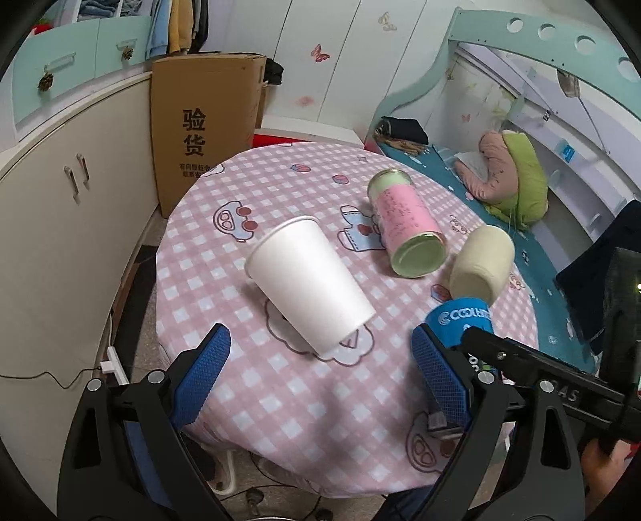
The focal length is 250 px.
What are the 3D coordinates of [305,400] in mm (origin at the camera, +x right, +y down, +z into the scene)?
(-11, 102, 154)

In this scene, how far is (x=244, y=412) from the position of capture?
13.7 cm

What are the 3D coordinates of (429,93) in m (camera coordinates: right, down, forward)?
(0.768, -1.167, 1.343)

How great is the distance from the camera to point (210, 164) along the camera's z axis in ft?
3.08

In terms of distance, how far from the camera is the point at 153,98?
647mm

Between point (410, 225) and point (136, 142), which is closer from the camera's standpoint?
point (410, 225)

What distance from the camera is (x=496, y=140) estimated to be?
1.16 metres

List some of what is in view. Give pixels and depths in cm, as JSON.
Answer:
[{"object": "pink checked table", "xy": [280, 392], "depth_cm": 15.5}, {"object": "cardboard box", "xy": [204, 120], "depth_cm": 78.3}, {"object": "white paper cup", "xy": [309, 279], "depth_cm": 15.9}]

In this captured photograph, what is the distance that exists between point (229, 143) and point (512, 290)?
1.04 m

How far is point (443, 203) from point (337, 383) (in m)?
0.40

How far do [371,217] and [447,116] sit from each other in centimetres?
178.0

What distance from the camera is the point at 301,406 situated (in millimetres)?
151

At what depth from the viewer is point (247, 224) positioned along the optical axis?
0.26 meters

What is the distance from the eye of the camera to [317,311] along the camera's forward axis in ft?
0.51

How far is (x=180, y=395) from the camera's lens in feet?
0.21

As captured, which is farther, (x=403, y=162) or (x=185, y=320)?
(x=403, y=162)

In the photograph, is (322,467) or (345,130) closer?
(322,467)

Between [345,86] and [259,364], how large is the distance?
1677 mm
